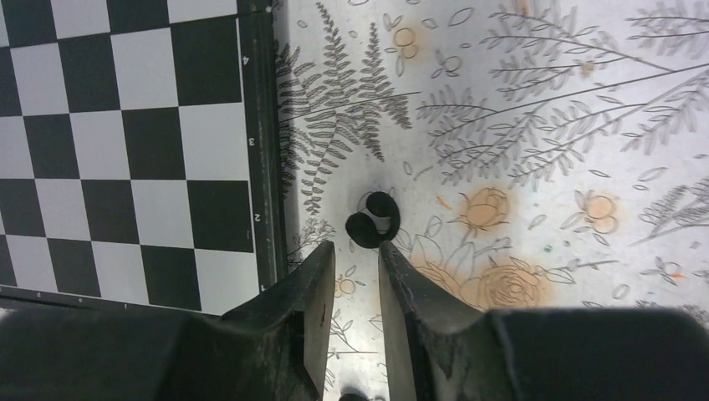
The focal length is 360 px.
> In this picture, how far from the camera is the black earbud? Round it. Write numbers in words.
Eighteen centimetres.
